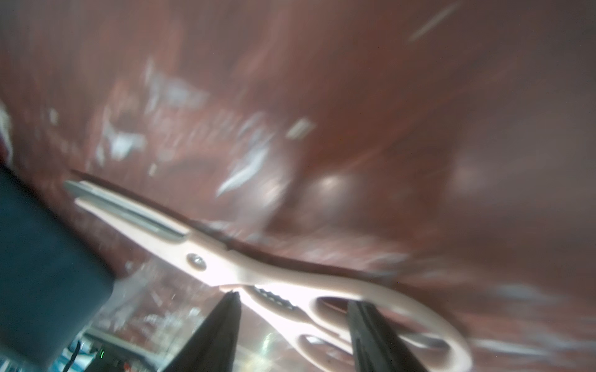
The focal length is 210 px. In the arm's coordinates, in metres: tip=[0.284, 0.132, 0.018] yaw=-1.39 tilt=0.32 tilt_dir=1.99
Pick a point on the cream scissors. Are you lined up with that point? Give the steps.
Cream scissors: at (301, 318)
Where the gripper would land: (297, 292)
Gap right in the image ~ 0.002 m
Gap up in the image ~ -0.025 m
Image right, in the arm's axes = (cos(yaw), sin(yaw)) = (cos(-1.39), sin(-1.39)) = (0.180, -0.984)
Image up, in the arm's axes = (-sin(yaw), cos(yaw)) = (0.984, 0.180)
Move = gap right * image right + gap up * image up = 0.002 * (0.180, -0.984) + (-0.025) * (0.984, 0.180) = (-0.024, -0.006) m
Target = tip + move = (0.284, 0.132) + (-0.024, -0.006) = (0.260, 0.126) m
Distance to move = sqrt((-0.024)**2 + (-0.006)**2) = 0.025 m
Lined up (within 0.02 m)? 0.025 >= 0.02, so no
